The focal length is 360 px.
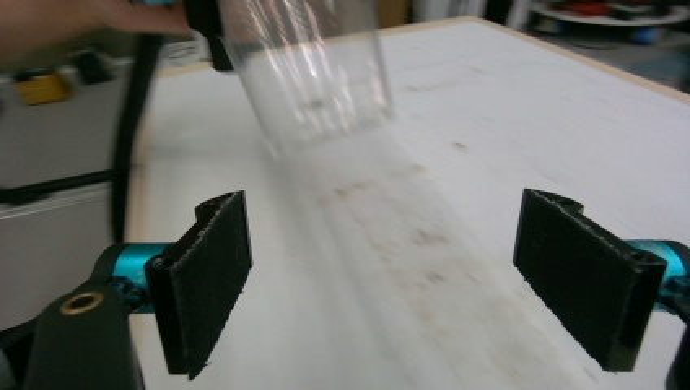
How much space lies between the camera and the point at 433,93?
0.39 metres

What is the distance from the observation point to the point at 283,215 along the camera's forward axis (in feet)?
0.83

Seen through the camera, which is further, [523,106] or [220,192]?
[523,106]

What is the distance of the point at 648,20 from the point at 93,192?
290.4 centimetres

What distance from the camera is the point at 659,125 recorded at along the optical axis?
12.46 inches

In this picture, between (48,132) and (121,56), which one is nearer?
(48,132)

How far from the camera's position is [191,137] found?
1.122ft

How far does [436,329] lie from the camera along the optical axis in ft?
0.60

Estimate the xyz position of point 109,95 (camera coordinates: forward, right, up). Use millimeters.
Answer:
(2188, -1463, 622)

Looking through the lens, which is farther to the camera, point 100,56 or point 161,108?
point 100,56

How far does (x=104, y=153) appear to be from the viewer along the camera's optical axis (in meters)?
1.67

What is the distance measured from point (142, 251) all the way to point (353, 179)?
0.21 m

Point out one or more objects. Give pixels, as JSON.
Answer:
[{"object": "cup", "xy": [310, 65]}]

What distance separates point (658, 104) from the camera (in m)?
0.34

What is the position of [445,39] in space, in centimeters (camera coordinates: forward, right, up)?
(51.3, 14.6, 22.6)

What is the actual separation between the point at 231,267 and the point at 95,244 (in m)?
1.39

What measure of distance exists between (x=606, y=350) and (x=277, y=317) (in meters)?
0.16

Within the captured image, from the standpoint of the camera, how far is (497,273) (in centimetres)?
20.6
